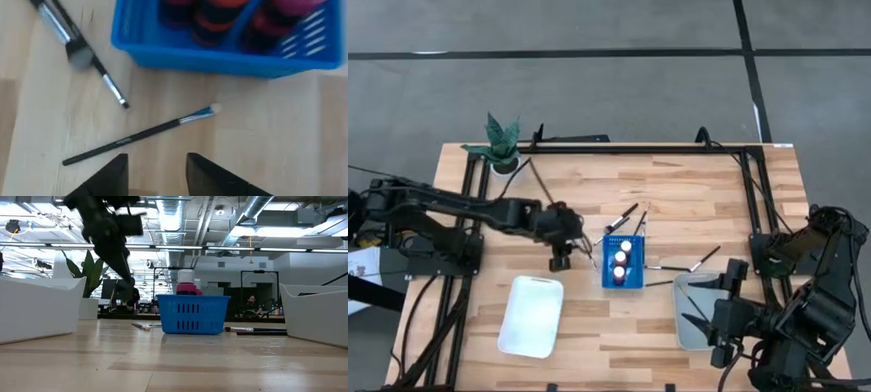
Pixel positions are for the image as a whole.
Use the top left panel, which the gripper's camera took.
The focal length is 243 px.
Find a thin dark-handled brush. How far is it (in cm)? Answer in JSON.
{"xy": [139, 135], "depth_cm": 20.5}
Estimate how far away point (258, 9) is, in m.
0.17
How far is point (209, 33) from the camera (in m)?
0.20
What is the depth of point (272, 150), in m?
0.20
